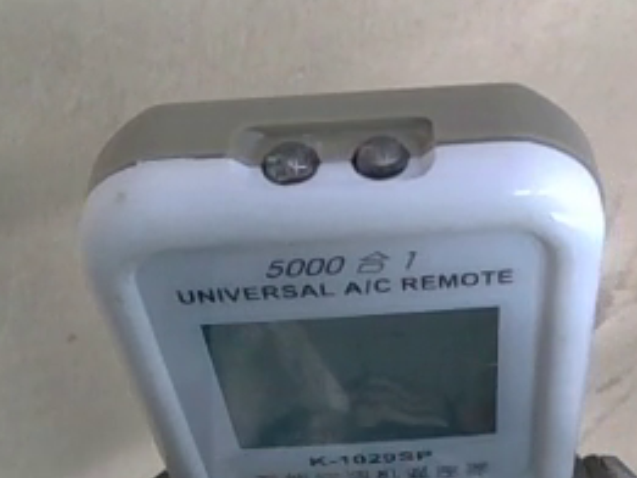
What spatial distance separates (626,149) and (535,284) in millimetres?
187

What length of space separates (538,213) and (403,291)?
0.048 feet

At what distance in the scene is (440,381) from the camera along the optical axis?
10.8cm

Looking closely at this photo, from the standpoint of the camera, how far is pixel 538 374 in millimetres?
107

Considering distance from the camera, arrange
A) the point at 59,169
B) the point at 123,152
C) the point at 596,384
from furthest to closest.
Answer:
1. the point at 596,384
2. the point at 59,169
3. the point at 123,152

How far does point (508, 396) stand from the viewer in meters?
0.11

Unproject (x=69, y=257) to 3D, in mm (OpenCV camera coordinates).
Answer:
(-44, 4, 194)

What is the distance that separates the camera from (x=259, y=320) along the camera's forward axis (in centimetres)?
10.1

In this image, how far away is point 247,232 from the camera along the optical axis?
0.09 metres

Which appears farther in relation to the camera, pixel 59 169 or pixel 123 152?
pixel 59 169

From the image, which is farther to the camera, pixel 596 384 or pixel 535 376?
pixel 596 384

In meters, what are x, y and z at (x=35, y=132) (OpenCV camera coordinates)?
(-0.046, -0.017, 0.182)

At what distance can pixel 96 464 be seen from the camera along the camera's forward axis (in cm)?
21.6

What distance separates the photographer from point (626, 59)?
25.8cm

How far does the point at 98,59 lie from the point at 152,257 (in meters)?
0.10

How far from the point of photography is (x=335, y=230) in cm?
9.3

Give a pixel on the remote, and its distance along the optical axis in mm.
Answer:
[352,391], 109 mm
